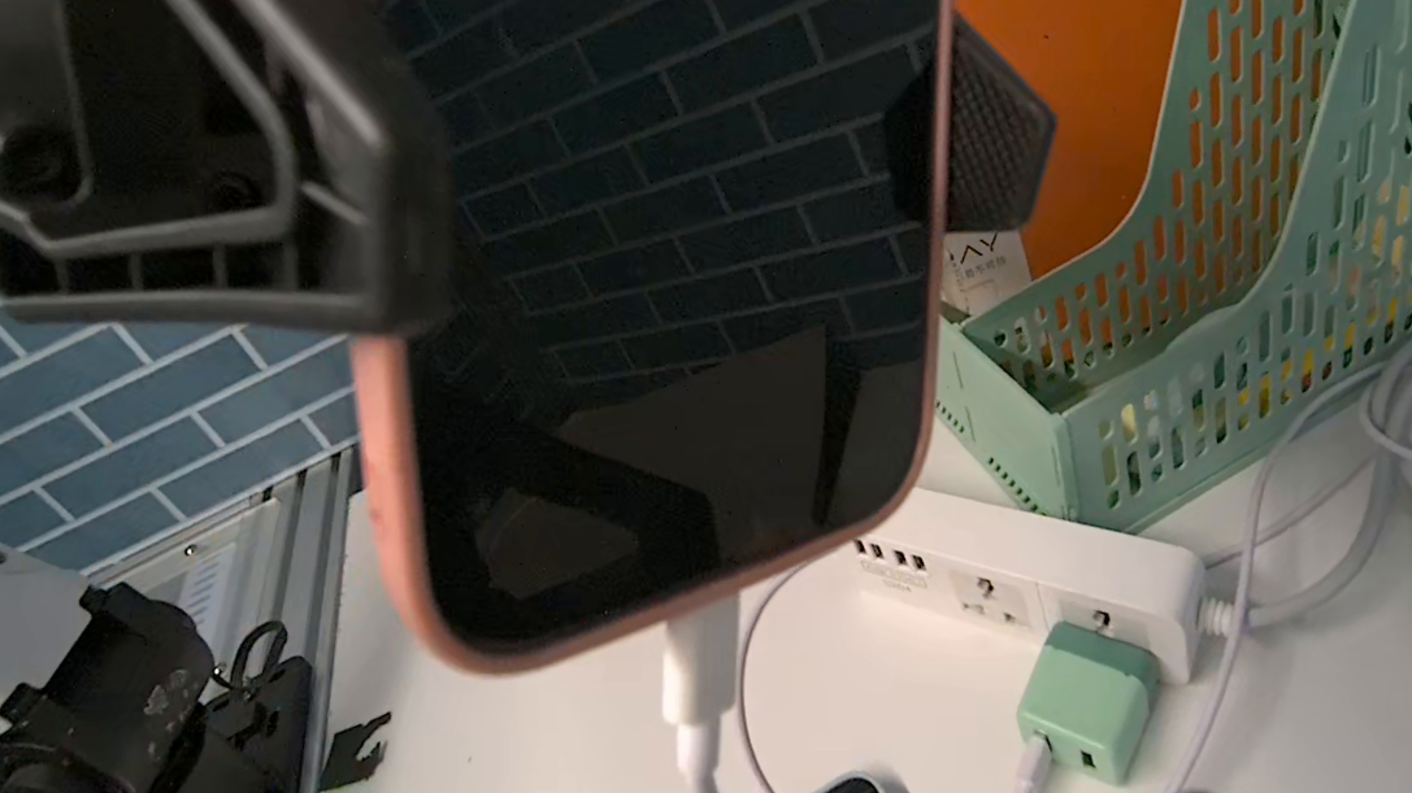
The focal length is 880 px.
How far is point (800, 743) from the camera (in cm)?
39.2
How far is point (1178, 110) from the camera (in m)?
0.416
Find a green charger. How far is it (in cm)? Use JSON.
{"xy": [1094, 684], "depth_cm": 34.0}
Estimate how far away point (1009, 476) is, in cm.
44.0
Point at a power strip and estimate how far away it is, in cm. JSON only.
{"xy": [990, 565], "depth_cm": 37.1}
